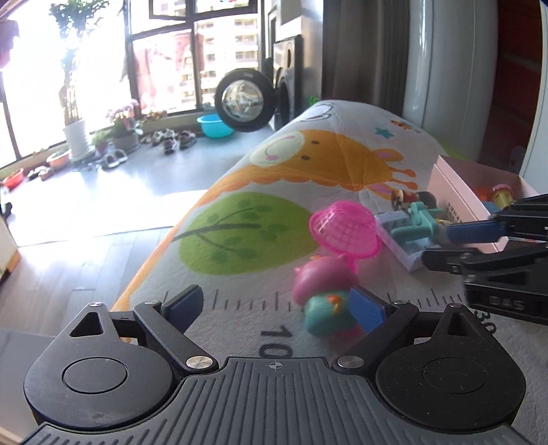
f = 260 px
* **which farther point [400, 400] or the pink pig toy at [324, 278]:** the pink pig toy at [324, 278]
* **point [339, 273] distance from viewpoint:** 18 centimetres
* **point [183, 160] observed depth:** 184 centimetres
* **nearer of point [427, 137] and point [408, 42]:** point [427, 137]
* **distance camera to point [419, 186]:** 37 centimetres
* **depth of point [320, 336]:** 17 centimetres
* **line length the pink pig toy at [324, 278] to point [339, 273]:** 1 centimetre
